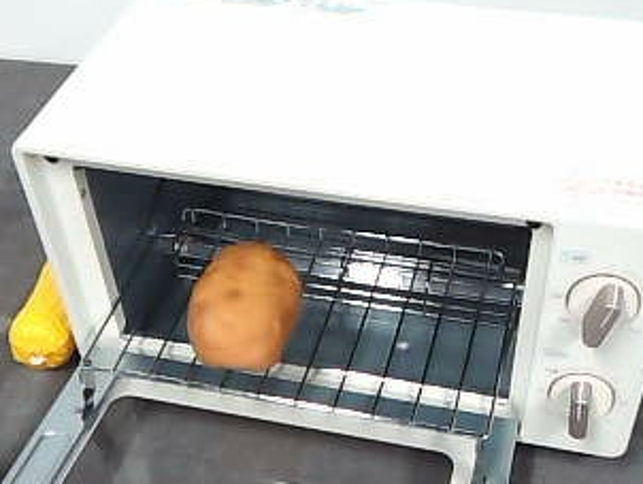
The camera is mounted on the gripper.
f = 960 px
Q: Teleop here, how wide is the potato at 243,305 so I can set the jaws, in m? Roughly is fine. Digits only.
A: 0.06
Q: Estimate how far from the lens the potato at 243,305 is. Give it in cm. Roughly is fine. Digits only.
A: 53
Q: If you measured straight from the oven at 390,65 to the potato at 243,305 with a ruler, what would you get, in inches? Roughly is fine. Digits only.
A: 7
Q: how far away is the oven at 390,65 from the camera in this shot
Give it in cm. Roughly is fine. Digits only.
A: 57
